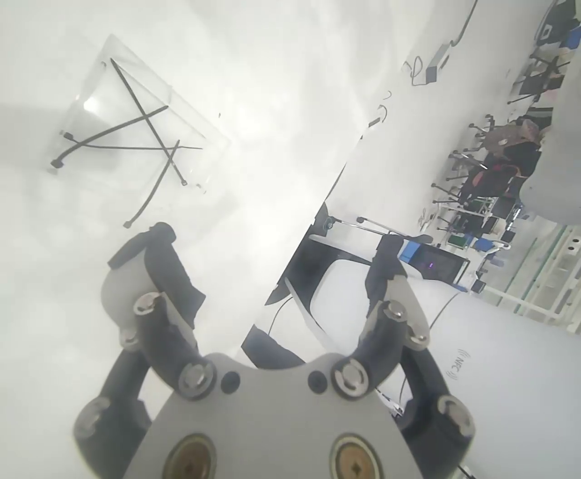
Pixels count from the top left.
Q1. How far off is pixel [76, 21] from whoever took this picture?
A1. approximately 13.4 centimeters

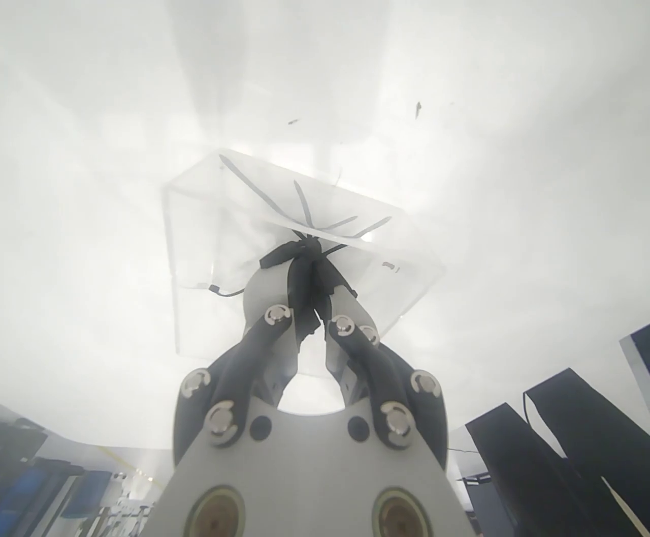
Q2. How far off is pixel [90, 483] from whoever took this picture?
A2. approximately 382.4 centimeters

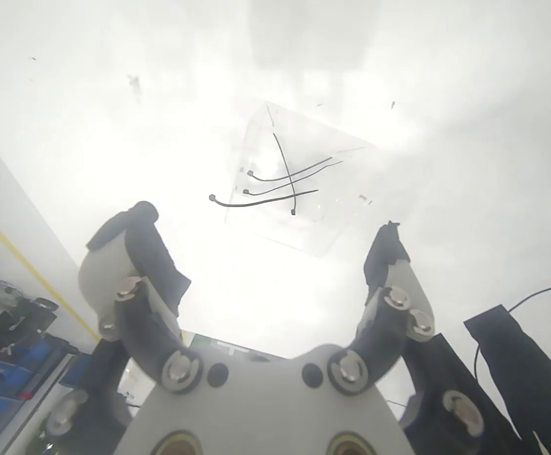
Q3. How far off is pixel [402, 241] from whoever took this picture?
A3. approximately 22.7 centimeters

